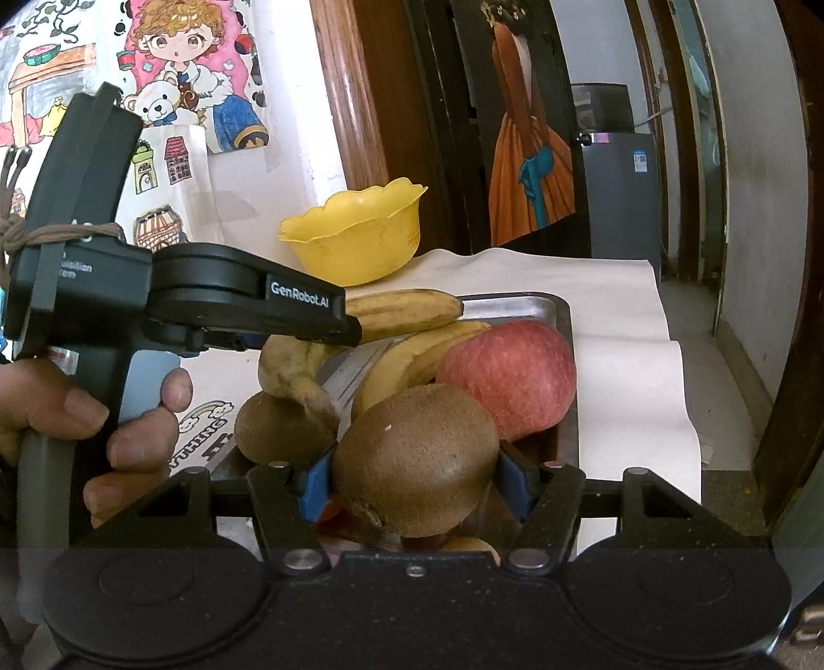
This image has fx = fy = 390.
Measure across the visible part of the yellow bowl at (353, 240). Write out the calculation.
Actual size ≈ 16.3 cm
Opposite edges: (295, 251), (419, 222)
Size in the image = √((419 - 295)² + (251 - 222)²) = 127 px
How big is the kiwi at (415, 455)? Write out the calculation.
Actual size ≈ 4.7 cm
Opposite edges: (354, 422), (483, 493)
Size in the image = √((483 - 354)² + (493 - 422)²) = 147 px
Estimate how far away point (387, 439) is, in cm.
11.3
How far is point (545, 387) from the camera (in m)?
0.162
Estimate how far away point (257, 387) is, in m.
0.312
